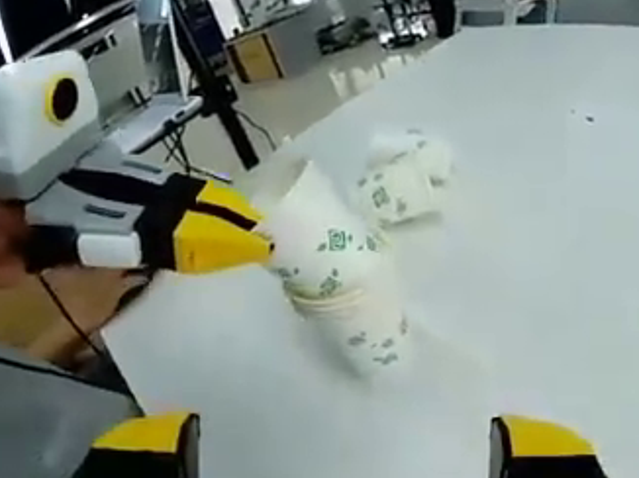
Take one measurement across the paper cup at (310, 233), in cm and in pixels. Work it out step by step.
Physical span ≈ 5.3 cm
Edge pixels: (272, 270), (343, 203)
Apparent span = √((343 − 272)² + (270 − 203)²) = 98 px
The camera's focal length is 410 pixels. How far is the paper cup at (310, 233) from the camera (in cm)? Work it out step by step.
Distance = focal length × physical span ÷ apparent span = 410 × 5.3 ÷ 98 = 22.2 cm
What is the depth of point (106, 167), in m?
0.210
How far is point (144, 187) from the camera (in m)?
0.209
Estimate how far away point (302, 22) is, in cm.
470.7
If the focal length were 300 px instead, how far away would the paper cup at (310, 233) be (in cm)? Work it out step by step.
Distance = focal length × physical span ÷ apparent span = 300 × 5.3 ÷ 98 = 16.2 cm
